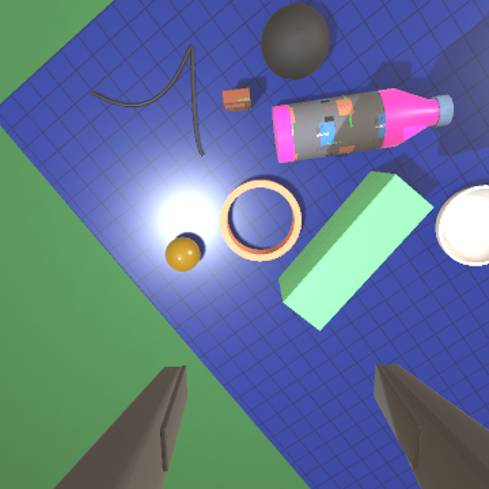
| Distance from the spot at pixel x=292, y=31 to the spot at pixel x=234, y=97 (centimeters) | 7.7 |
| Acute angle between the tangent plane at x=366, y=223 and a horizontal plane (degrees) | 1 |
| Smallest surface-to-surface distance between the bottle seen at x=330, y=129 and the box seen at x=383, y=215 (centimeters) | 2.4 |
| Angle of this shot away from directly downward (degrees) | 13 |
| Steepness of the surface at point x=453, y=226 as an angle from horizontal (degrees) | 0 |
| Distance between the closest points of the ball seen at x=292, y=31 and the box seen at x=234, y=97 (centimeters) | 3.1 |
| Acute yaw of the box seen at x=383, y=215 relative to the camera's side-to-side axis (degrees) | 51 |
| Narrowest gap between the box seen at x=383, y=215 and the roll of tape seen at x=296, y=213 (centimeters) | 1.8 |
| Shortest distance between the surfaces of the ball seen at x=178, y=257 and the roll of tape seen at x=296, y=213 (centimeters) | 3.2 |
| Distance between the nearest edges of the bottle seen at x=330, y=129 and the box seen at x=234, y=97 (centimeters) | 2.2 |
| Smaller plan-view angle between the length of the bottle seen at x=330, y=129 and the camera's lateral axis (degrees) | 8 |
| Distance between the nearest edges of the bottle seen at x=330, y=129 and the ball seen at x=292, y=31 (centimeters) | 2.2 |
